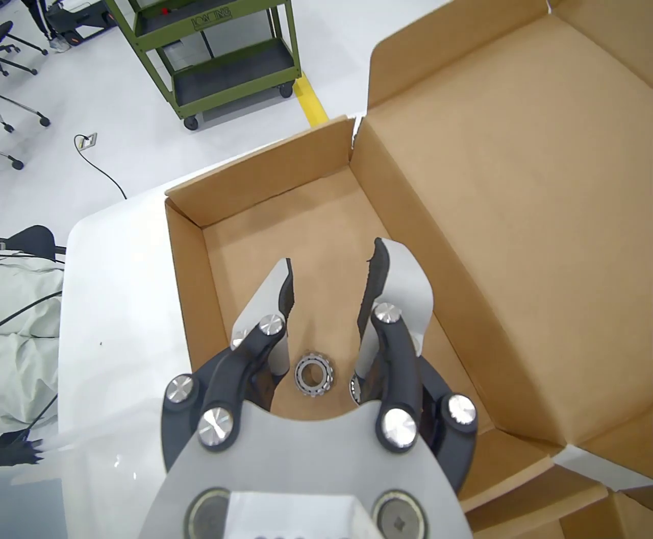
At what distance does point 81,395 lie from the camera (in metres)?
0.249

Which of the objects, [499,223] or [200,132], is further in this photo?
[200,132]

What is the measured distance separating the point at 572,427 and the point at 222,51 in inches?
66.40

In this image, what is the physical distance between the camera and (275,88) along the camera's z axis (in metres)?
1.223

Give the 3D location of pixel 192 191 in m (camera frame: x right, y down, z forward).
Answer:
(-0.131, -0.067, 0.245)

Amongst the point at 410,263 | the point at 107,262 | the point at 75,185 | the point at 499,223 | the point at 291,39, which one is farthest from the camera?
the point at 75,185

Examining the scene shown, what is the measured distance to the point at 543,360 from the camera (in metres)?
0.141

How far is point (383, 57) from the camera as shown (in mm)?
202

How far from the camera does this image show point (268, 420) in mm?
59

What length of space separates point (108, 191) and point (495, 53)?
1.492 m

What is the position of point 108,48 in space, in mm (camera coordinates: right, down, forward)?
(-1612, -1587, 1665)

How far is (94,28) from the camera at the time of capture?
1.746 metres

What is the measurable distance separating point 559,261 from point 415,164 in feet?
0.411

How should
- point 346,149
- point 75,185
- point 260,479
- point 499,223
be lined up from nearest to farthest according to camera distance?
point 260,479, point 499,223, point 346,149, point 75,185

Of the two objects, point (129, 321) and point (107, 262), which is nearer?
point (129, 321)

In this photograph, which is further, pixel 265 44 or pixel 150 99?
pixel 150 99

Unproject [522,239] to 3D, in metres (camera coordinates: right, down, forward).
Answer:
(0.141, -0.012, 0.163)

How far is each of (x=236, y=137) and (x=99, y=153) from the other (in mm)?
791

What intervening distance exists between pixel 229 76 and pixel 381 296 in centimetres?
143.0

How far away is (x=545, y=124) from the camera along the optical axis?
0.176 meters

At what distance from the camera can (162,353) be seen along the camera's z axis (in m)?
0.254

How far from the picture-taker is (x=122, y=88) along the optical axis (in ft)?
4.674

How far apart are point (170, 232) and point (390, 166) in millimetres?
215
